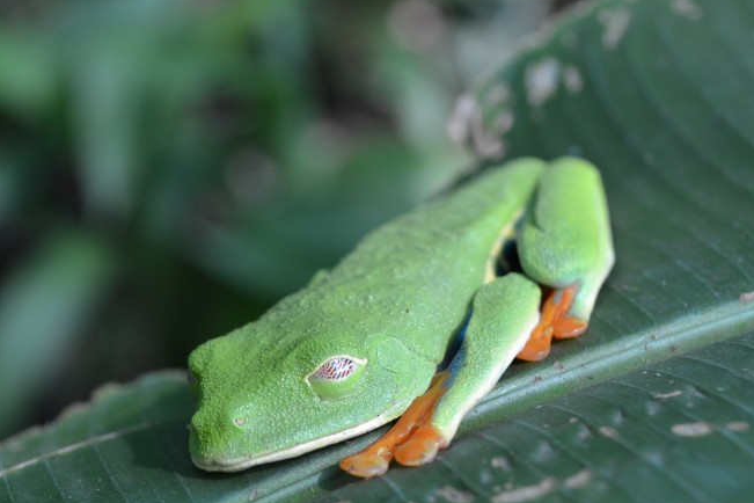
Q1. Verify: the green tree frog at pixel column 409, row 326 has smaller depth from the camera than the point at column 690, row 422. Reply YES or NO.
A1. NO

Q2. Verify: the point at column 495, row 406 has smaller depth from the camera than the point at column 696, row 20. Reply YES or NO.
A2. YES

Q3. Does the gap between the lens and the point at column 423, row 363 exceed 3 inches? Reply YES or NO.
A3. YES

